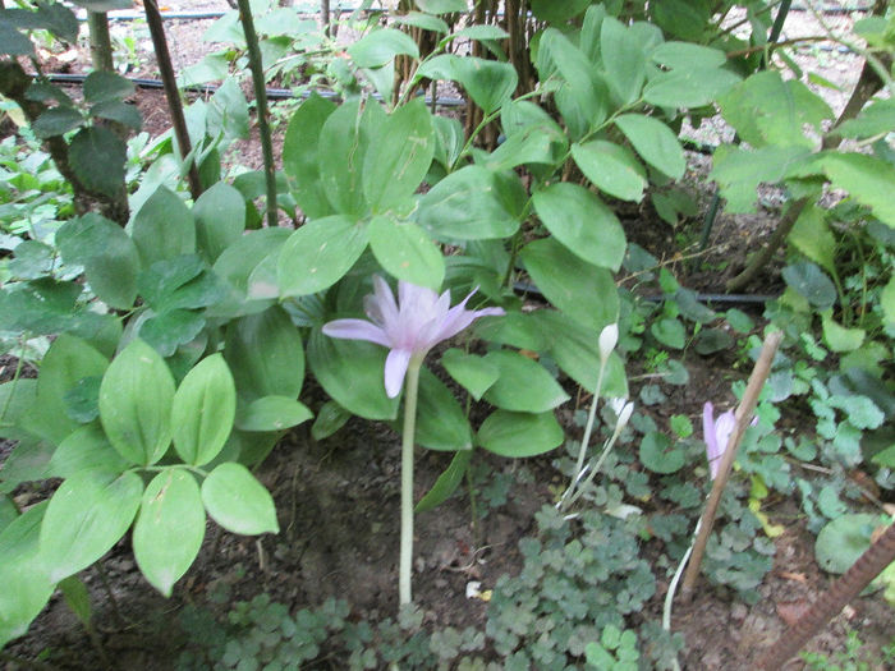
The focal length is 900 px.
Prompt: In this image, is the pale lilac petal near column 710, row 437 over 30 cm away from the camera?
Response: Yes

Prompt: I need to know: is the broad oval leaf near column 169, row 528 nearer the camera than the bamboo stake near column 731, row 456 is?
Response: Yes

Prompt: distance from camera to the green leaf near column 307, row 155?
Response: Seen from the camera, the green leaf near column 307, row 155 lies at a depth of 58.9 cm.

Prompt: Need depth of the white flower stem near column 408, row 479 from the camera.
Response: The distance from the camera to the white flower stem near column 408, row 479 comes out to 62.6 cm.

Prompt: please estimate depth for point column 871, row 265
Response: The estimated depth of point column 871, row 265 from the camera is 88.9 cm.

Prompt: With point column 234, row 276 as zero, what's the depth of point column 620, row 477?
Response: The front-to-back separation from point column 234, row 276 back to point column 620, row 477 is 14.7 cm.

Prompt: What's the distance from my viewpoint to point column 647, row 69?
Response: Point column 647, row 69 appears at a camera distance of 60.3 cm.

